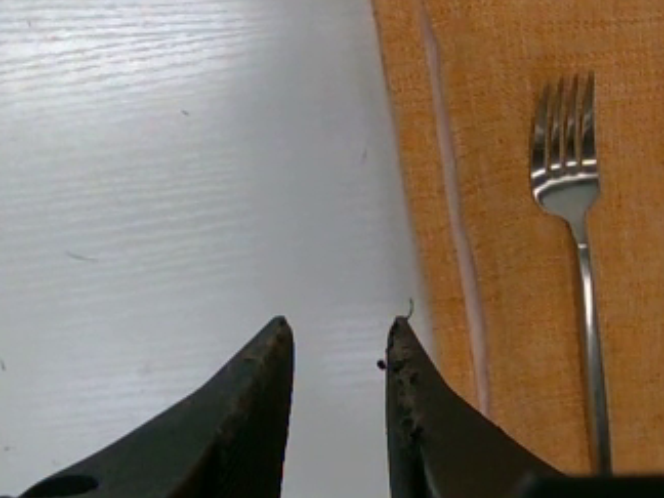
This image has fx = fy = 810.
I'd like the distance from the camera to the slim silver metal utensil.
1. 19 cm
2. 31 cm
2
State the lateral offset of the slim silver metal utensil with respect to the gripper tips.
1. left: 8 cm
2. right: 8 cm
2
